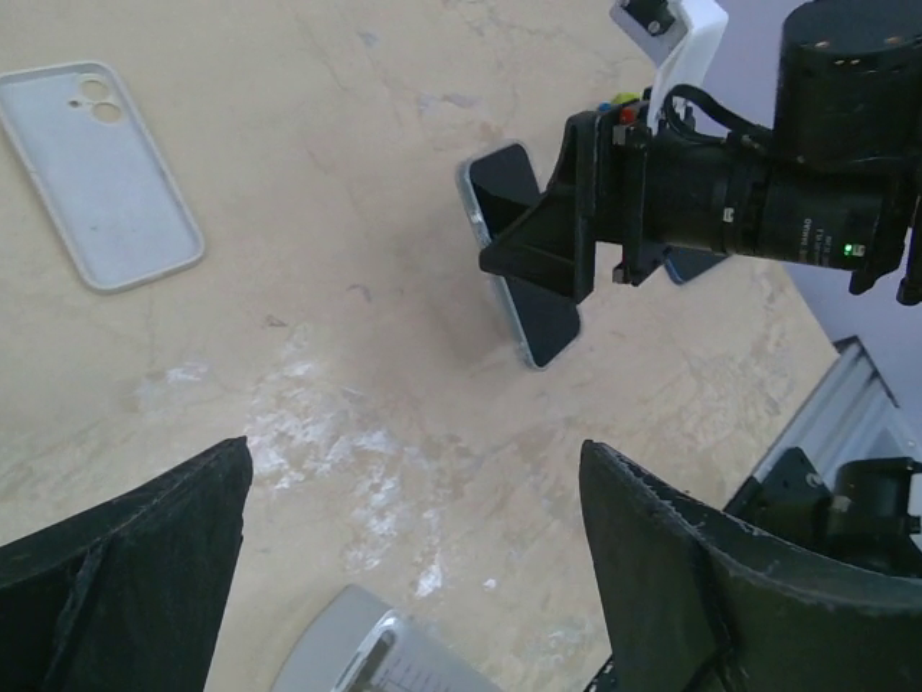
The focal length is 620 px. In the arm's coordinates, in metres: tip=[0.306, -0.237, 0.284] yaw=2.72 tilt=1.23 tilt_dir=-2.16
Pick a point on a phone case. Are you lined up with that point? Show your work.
Phone case: at (66, 111)
Where the gripper would land if it went straight down: (238, 527)
Offset right in the image: about -0.138 m
Offset up in the image: about 0.252 m
Image right, in the arm's axes = (cos(yaw), sin(yaw)) = (cos(2.72), sin(2.72)) = (-0.912, 0.409)
Image up, in the arm's axes = (-sin(yaw), cos(yaw)) = (-0.409, -0.912)
Move = offset right * image right + offset up * image up = -0.138 * (-0.912, 0.409) + 0.252 * (-0.409, -0.912) = (0.023, -0.286) m
New position = tip + move = (0.306, -0.237) + (0.023, -0.286) = (0.329, -0.523) m
Distance to move = sqrt(0.023^2 + (-0.286)^2) = 0.287 m
Lined up (within 0.02 m)? 0.287 >= 0.02, so no
